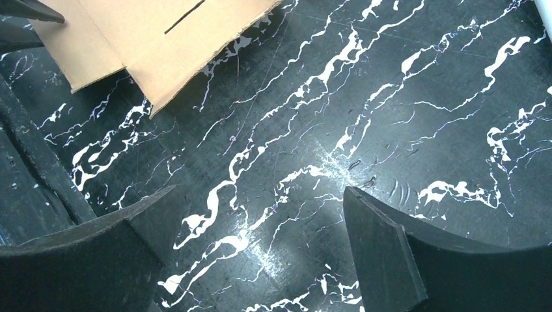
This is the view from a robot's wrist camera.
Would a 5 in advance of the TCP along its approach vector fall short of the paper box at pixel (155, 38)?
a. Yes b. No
a
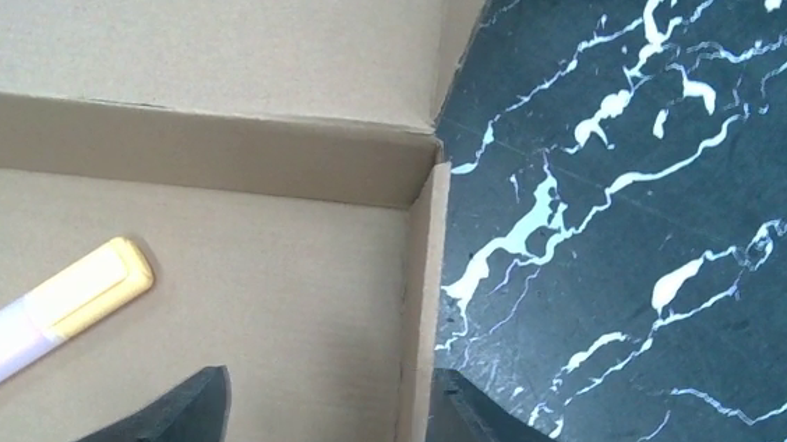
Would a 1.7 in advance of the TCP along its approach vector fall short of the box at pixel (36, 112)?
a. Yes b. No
a
